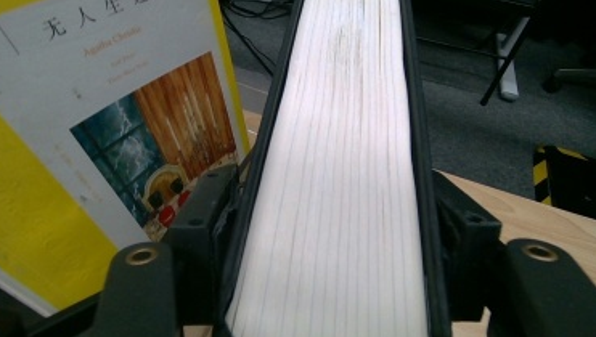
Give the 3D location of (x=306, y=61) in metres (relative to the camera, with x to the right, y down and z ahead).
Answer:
(0.002, -0.032, 0.105)

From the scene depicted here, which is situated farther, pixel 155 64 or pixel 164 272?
pixel 155 64

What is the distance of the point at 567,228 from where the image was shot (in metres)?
0.340

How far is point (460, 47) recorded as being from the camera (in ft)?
5.260

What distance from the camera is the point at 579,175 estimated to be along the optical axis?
1.228 meters

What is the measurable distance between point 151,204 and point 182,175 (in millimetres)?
25

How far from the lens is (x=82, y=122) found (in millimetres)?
156

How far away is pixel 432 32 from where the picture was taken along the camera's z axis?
5.754 feet

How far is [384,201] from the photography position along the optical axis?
3.13 inches

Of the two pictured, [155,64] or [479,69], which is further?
[479,69]

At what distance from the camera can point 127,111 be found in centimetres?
17.2

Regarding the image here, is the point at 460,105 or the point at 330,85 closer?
the point at 330,85

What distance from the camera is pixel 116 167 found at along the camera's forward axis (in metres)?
0.179

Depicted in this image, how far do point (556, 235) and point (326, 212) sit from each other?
35.3 centimetres

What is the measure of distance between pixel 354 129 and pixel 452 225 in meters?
0.033

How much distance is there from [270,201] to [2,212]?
13.1cm

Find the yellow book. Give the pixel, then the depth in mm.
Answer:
(71, 133), 154 mm

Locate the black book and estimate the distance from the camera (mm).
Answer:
[342,172], 84 mm

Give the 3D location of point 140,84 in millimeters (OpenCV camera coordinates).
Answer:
(-79, -42, 171)
